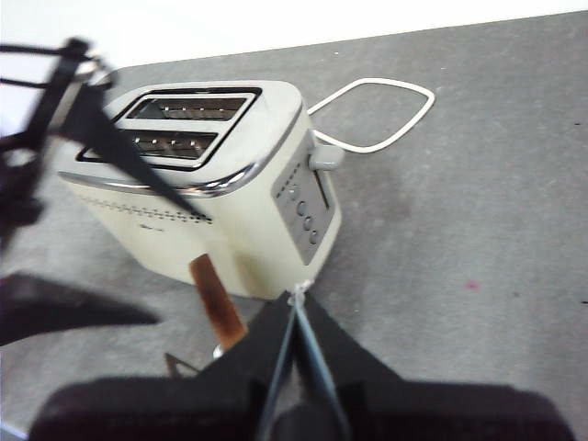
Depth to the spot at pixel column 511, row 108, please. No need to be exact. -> 54cm
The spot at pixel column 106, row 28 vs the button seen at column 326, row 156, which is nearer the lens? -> the button seen at column 326, row 156
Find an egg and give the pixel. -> no egg visible
